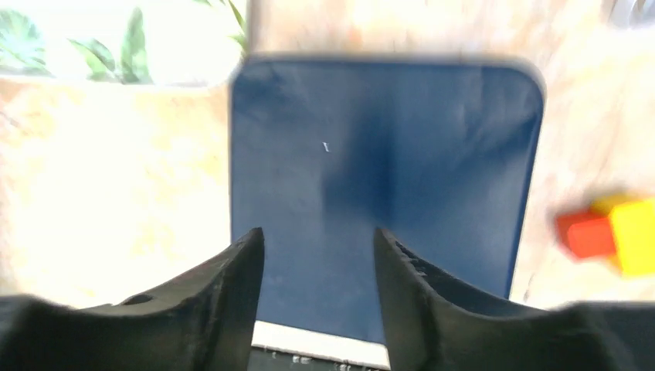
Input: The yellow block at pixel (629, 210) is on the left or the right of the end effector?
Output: Right for the yellow block at pixel (629, 210).
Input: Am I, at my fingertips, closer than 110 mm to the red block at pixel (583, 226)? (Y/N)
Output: N
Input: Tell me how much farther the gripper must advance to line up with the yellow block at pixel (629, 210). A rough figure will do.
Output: Still 43 mm.
